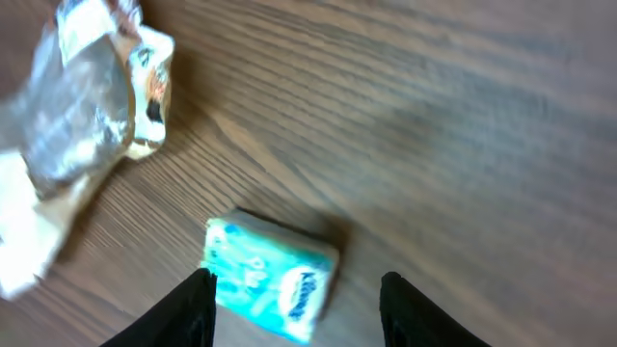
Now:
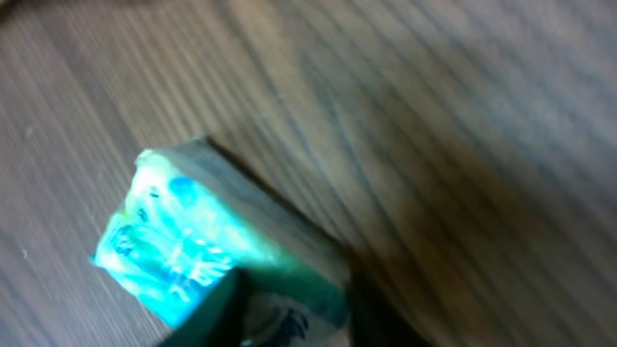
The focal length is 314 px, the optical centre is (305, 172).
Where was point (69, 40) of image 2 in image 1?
[143, 183]
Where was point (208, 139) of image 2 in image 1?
[237, 207]
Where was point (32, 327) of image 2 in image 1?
out of view
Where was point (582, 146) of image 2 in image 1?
[412, 141]
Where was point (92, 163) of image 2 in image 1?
[173, 248]
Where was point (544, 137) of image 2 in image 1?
[395, 144]
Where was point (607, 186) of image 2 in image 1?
[431, 155]
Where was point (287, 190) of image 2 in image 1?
[288, 218]
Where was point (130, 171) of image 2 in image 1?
[198, 243]
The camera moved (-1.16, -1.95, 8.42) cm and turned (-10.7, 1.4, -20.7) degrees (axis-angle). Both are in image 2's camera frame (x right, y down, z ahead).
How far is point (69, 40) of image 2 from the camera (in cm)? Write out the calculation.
Same point in image 1: (143, 183)
Lens distortion: small
Corrected for the turn = (143, 183) rotated by (10.7, -1.4, 20.7) degrees = (146, 63)
Disparity in x = 146 − 69 = 77 px
Pixels from centre = 146 − 305 = -159 px
Depth = (focal length × move right − pixels from centre × move ahead) ÷ disparity = (314 × (-1.16) − (-159) × 8.42) ÷ 77 = (-364.24 − (-1338.78)) ÷ 77 = 974.54 ÷ 77 = 12.7 cm
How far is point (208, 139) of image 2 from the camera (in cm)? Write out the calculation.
Same point in image 1: (237, 207)
Lens distortion: small
Corrected for the turn = (237, 207) rotated by (10.7, -1.4, 20.7) degrees = (231, 121)
Disparity in x = 231 − 208 = 23 px
Pixels from centre = 231 − 305 = -74 px
Depth = (focal length × move right − pixels from centre × move ahead) ÷ disparity = (314 × (-1.16) − (-74) × 8.42) ÷ 23 = (-364.24 − (-623.08)) ÷ 23 = 258.84 ÷ 23 = 11.3 cm
